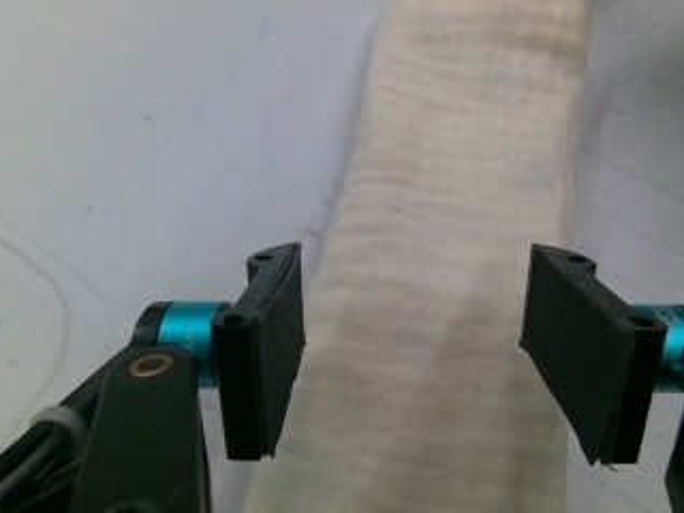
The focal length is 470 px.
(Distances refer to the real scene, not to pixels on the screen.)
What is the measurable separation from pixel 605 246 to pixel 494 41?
0.088m

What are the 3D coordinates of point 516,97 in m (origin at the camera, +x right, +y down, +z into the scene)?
(0.063, -0.058, 0.164)

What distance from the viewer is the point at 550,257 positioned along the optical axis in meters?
0.090

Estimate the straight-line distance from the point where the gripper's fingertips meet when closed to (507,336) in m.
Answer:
0.042

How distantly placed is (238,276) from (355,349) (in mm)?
41

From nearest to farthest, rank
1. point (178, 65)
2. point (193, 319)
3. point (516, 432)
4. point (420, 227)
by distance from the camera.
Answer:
1. point (193, 319)
2. point (516, 432)
3. point (420, 227)
4. point (178, 65)

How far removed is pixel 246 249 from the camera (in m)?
0.144

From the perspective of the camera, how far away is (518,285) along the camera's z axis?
140 millimetres

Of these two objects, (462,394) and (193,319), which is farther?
(462,394)

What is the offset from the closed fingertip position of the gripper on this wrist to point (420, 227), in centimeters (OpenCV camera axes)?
(0.8, -1.7, 3.4)

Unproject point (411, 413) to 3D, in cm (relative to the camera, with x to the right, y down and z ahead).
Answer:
(1.9, 4.3, 12.7)

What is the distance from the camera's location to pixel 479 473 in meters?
0.121

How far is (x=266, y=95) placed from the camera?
164 mm

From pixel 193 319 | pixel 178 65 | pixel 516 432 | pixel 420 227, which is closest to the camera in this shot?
pixel 193 319

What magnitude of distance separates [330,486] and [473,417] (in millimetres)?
43

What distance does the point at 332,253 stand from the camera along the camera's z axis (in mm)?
143

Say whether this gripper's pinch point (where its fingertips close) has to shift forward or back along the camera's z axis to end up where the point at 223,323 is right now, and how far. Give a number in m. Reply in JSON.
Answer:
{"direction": "back", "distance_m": 0.045}

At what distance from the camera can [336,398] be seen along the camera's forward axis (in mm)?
128

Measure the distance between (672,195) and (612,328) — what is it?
11.3cm

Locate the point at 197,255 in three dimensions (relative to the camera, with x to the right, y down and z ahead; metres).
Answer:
(-0.043, 0.000, 0.143)

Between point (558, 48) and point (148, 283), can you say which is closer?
point (148, 283)

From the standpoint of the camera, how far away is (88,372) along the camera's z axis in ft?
0.430

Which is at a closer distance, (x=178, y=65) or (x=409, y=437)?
(x=409, y=437)

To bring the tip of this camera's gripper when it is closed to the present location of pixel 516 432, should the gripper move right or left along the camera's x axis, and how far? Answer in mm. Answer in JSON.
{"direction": "right", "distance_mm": 31}

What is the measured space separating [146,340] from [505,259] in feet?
0.351

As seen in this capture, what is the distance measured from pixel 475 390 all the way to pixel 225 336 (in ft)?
0.282

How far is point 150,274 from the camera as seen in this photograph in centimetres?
14.1
